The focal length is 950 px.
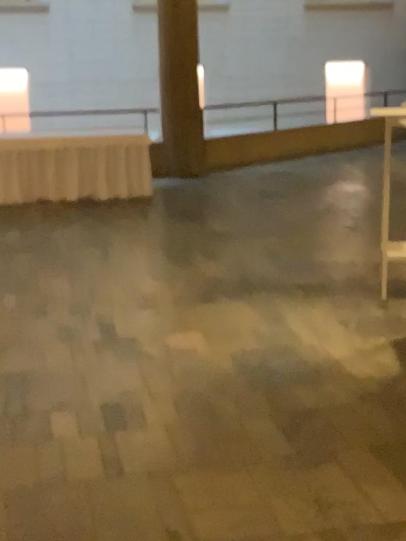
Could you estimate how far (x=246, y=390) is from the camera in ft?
14.4

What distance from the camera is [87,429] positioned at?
13.0 feet

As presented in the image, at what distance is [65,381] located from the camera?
4.57m

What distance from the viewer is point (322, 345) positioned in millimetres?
4951

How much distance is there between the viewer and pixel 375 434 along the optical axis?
3.82 meters

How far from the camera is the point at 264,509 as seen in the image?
3.23 m

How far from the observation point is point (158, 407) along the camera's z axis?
166 inches
